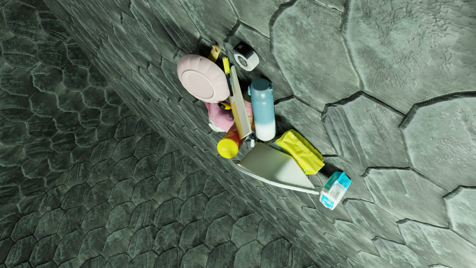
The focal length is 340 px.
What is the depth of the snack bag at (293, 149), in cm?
113.4
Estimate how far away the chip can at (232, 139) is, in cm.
119.5
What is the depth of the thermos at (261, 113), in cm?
99.7
